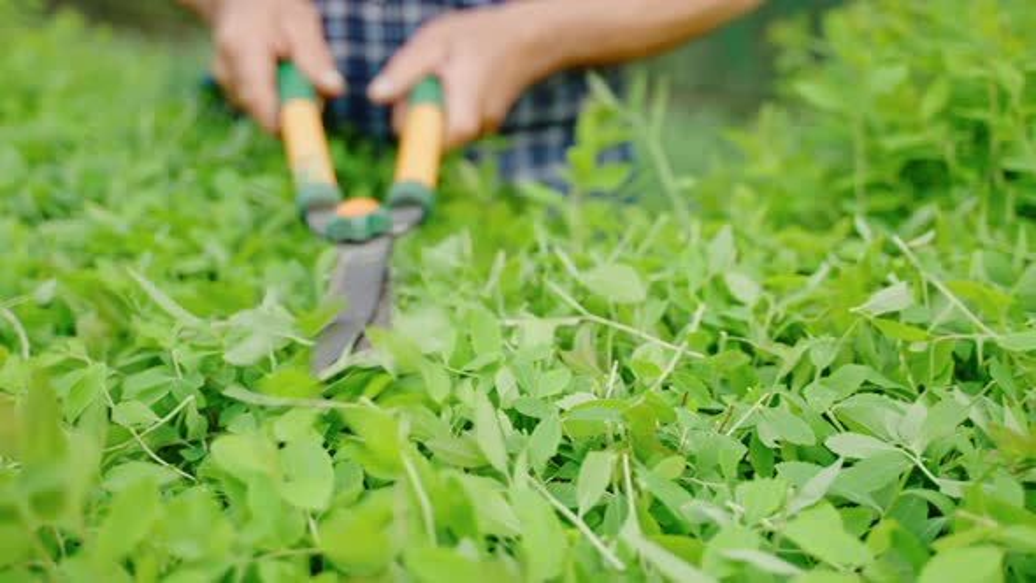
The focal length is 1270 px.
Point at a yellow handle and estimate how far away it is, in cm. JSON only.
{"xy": [306, 143], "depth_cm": 143.2}
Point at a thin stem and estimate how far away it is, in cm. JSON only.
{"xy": [617, 323], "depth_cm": 109.0}
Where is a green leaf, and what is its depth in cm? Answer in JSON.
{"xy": [827, 538], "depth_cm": 85.4}
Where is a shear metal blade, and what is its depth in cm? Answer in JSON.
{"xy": [359, 297], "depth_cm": 114.5}
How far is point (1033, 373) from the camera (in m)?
1.008
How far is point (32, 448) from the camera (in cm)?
82.0
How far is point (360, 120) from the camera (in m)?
1.973
